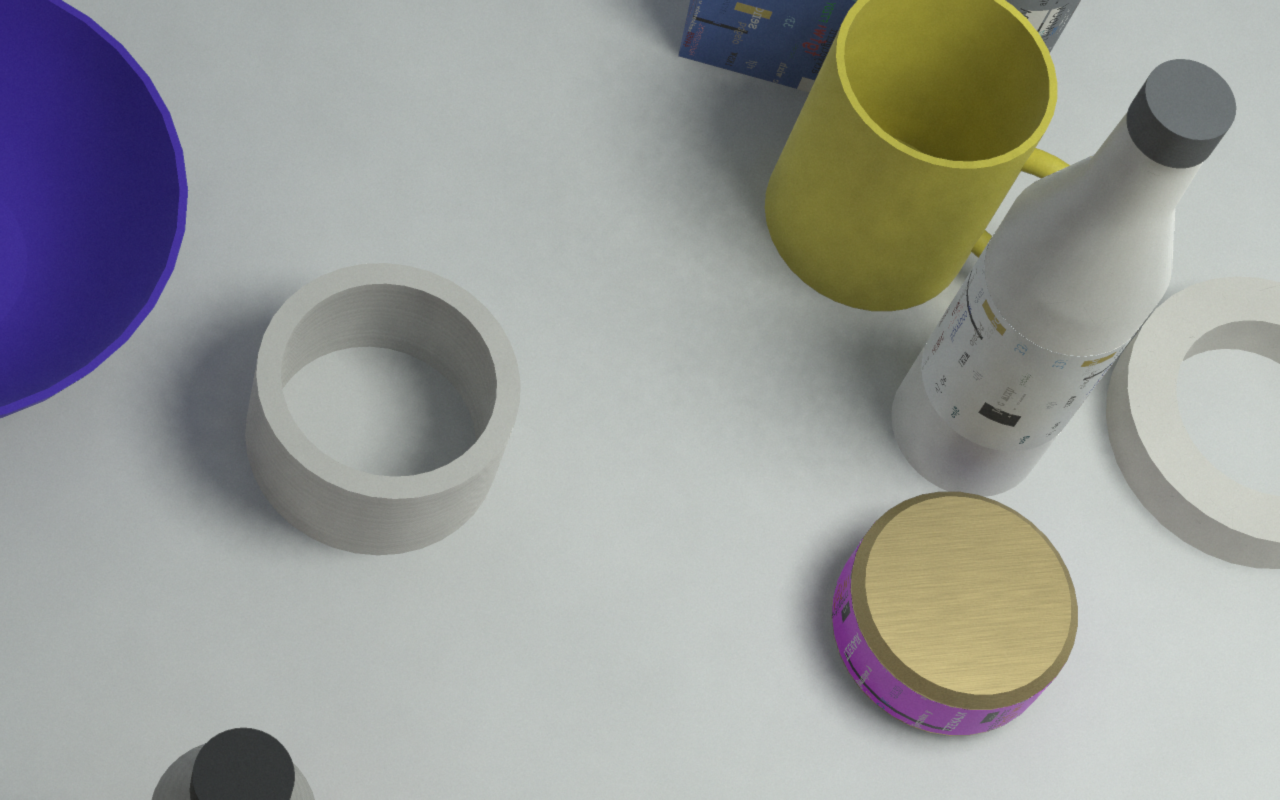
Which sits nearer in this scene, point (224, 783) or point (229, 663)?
point (224, 783)

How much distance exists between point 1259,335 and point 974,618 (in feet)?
0.64

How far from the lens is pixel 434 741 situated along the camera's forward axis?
0.98 m

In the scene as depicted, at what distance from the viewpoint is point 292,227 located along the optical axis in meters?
1.06

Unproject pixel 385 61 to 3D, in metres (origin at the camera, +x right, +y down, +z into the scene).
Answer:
(-0.100, -0.133, 1.102)

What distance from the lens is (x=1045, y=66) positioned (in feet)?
3.39

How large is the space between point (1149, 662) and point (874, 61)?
251 mm

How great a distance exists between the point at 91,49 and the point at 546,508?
235 mm

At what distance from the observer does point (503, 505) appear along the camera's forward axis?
1025 millimetres

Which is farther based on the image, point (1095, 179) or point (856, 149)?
point (856, 149)

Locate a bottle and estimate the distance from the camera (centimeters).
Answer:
[1059, 291], 94.1 centimeters

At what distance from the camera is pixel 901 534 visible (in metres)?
1.01

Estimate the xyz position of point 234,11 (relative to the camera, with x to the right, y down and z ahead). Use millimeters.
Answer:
(-158, -152, 1098)

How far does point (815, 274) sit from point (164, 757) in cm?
31.4

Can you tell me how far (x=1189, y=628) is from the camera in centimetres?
106.0

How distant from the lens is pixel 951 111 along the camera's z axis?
110.0cm

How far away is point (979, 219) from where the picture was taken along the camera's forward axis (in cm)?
105.0

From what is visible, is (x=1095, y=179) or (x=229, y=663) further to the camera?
(x=229, y=663)
